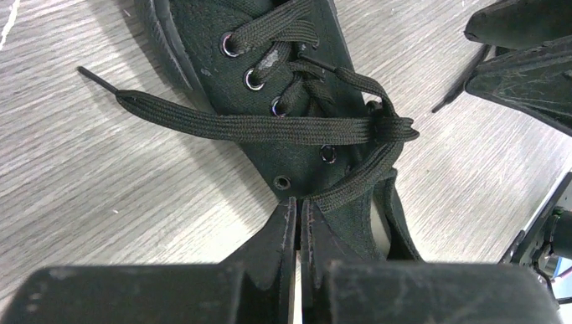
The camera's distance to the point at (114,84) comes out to 15.7 cm.
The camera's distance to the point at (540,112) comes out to 14.8 cm.
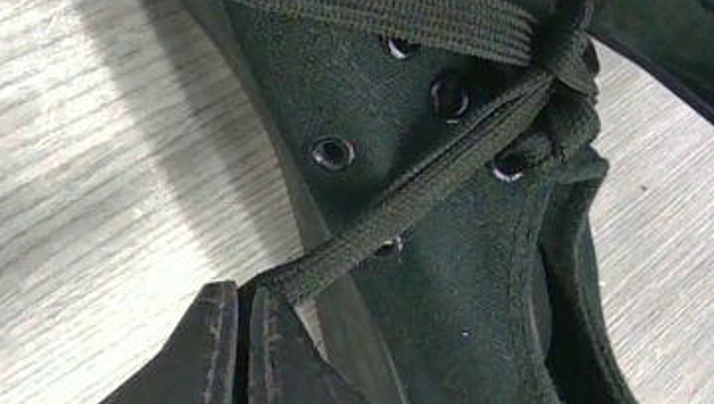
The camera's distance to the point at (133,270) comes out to 17.7 cm.
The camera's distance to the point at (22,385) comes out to 16.6 cm.
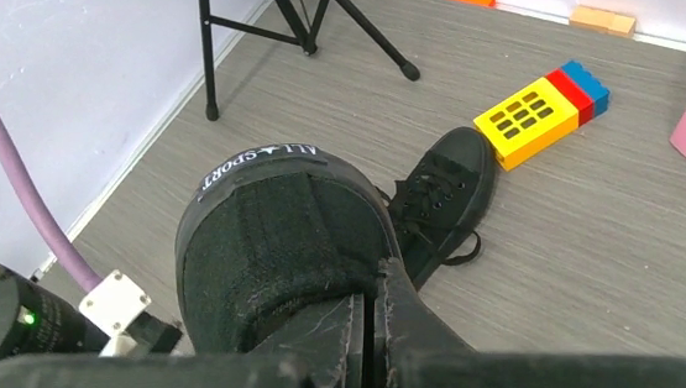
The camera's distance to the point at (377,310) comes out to 9.9 cm.
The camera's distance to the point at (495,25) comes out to 70.3 cm.
